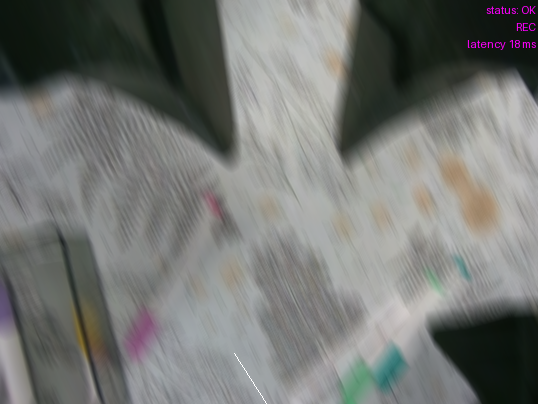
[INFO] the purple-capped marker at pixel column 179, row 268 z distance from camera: 10 in
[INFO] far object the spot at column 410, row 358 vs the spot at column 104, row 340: the spot at column 410, row 358
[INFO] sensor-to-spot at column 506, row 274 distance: 13 in
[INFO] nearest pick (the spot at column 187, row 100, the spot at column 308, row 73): the spot at column 187, row 100
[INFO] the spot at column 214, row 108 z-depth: 4 in
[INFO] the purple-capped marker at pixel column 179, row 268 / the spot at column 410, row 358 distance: 8 in
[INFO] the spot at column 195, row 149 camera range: 11 in
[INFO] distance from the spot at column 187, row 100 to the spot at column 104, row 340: 9 in
